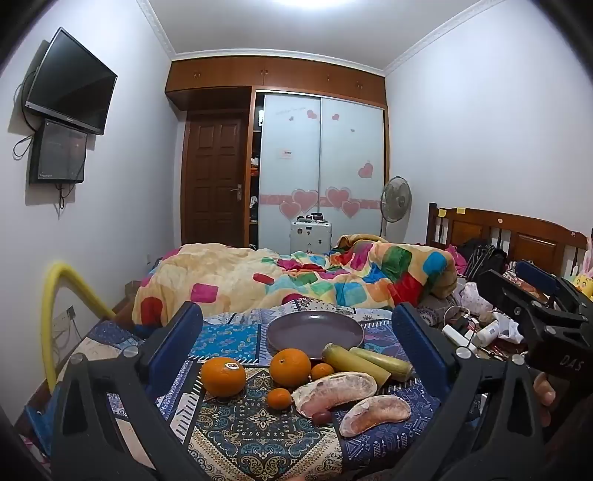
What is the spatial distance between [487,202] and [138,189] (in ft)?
9.07

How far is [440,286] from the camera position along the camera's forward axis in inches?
31.31

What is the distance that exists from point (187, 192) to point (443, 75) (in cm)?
309.8

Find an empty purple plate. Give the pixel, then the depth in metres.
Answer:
(315, 330), 0.464 metres

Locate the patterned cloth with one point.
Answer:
(241, 437)

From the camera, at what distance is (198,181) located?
2.65 m

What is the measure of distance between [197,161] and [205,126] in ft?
1.58

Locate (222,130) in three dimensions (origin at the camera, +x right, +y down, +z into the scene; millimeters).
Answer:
(-964, -1399, 2582)

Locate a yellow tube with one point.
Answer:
[49,308]

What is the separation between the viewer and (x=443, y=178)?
1537mm

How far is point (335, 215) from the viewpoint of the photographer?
7.798 feet

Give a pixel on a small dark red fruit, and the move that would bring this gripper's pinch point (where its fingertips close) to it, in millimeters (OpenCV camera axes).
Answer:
(321,417), offset (31, 189, 89)

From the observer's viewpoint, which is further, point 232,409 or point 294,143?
point 294,143

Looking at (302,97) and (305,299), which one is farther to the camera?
(302,97)

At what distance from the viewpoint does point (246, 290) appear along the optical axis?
74.2 cm

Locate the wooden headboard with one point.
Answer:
(519,233)

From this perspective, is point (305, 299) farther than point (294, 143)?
No

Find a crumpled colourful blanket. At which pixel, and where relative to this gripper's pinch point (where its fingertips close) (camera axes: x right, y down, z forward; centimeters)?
(315, 281), offset (7.1, 13.2, 74.4)

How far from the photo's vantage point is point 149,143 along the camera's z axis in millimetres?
1776

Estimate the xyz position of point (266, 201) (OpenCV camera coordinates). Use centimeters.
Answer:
(-31.2, -37.4, 226.9)

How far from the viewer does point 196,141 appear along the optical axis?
8.392 ft

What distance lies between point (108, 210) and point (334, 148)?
86.02 inches

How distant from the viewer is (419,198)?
74.26 inches
